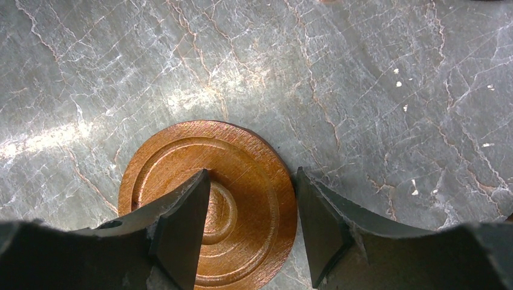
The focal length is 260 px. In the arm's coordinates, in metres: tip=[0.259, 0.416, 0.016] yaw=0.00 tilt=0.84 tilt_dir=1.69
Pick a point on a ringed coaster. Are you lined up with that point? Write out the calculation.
Ringed coaster: at (251, 215)
Spot straight below the gripper: (252, 174)
Error right in the picture ≈ -0.001 m
Error up in the picture ≈ -0.024 m
Picture right, in the arm's axes = (cos(yaw), sin(yaw)) = (cos(0.00), sin(0.00)) = (1.000, 0.000)
Picture up, in the arm's axes = (-sin(yaw), cos(yaw)) = (0.000, 1.000)
Move = error right · picture right + error up · picture up = -0.001 · (1.000, 0.000) + (-0.024) · (0.000, 1.000) = (-0.001, -0.024) m
Goal = tip + move = (0.259, 0.416) + (-0.001, -0.024) = (0.258, 0.392) m
Length of the move = √((-0.001)² + (-0.024)²) = 0.024 m
Lined up (within 0.02 m)? 0.024 ≥ 0.02, so no
